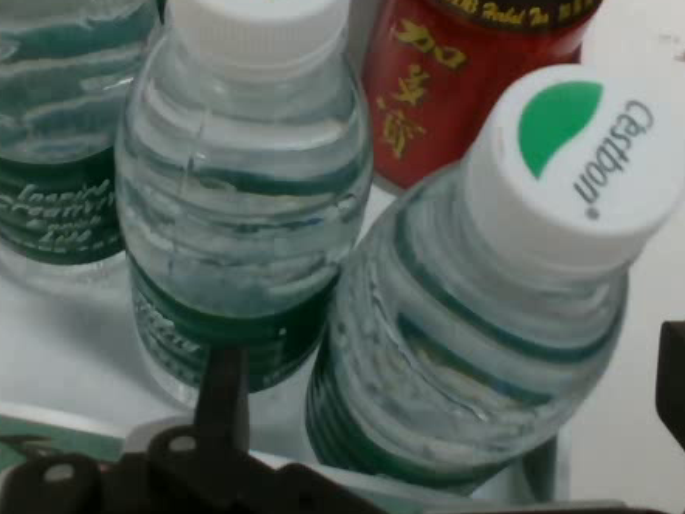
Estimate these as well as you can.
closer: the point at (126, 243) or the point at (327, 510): point at (327, 510)
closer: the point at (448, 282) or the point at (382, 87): point at (448, 282)
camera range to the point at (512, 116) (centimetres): 15
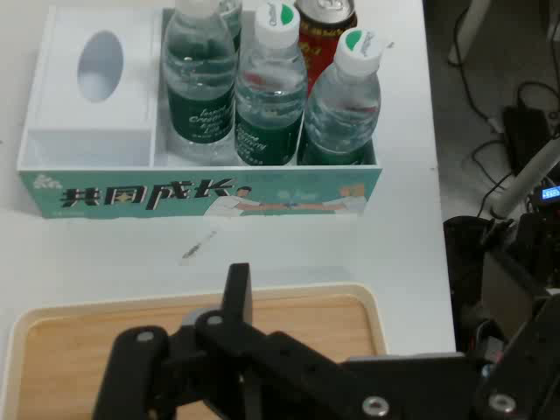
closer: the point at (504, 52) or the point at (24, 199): point at (24, 199)
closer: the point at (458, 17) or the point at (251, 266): point at (251, 266)
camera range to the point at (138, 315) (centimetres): 45
